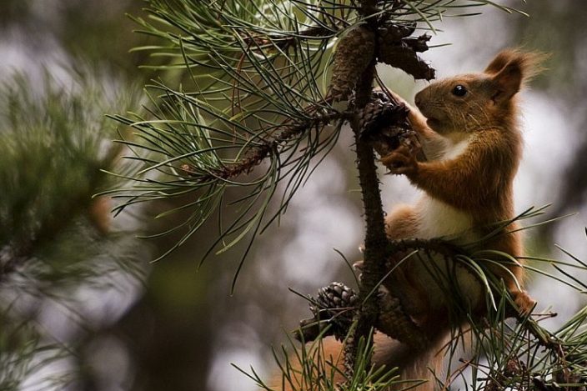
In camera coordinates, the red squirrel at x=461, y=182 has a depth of 77.5 cm.
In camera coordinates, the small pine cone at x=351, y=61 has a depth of 64.3 cm.
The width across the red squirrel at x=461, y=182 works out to 8.7 cm.
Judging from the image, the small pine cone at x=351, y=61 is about 4.0 cm long.
